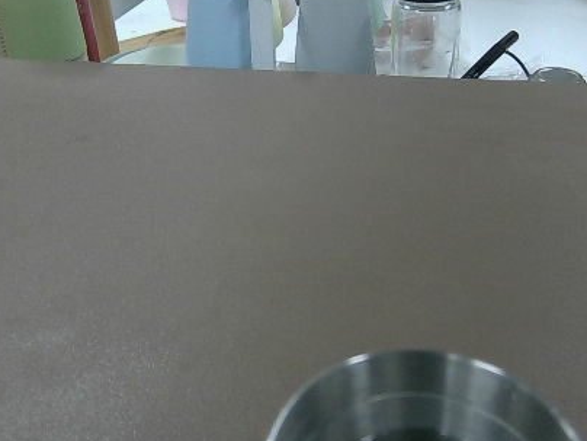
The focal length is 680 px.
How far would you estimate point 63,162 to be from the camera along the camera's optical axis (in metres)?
0.428

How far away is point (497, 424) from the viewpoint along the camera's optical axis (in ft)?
0.369

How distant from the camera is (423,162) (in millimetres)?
409

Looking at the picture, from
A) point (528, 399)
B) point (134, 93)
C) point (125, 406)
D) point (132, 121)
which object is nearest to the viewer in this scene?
point (528, 399)

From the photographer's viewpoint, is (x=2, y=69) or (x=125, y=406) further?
(x=2, y=69)

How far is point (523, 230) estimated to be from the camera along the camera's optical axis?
34.3cm

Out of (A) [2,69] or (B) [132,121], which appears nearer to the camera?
(B) [132,121]

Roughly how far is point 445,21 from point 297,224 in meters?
0.282

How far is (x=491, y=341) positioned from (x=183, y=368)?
0.126 meters

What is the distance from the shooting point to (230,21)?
1.870 ft

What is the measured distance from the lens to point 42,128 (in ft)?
1.538

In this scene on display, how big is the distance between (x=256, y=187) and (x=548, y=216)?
0.163m

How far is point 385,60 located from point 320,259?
381mm

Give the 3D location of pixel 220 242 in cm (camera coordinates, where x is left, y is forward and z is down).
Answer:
(3.7, 34.7, 1.1)

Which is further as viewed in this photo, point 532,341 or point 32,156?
point 32,156

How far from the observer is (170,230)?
0.358 metres

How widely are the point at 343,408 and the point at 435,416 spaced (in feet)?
0.054

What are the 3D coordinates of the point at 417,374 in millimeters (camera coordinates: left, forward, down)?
(-21, 116, 26)

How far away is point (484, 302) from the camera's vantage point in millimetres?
299

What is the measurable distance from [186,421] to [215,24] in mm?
401

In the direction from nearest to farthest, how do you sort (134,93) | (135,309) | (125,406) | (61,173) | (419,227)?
(125,406)
(135,309)
(419,227)
(61,173)
(134,93)

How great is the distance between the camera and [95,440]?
24.8 centimetres

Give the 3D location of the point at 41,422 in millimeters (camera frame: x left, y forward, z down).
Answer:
(92, 256, 74)
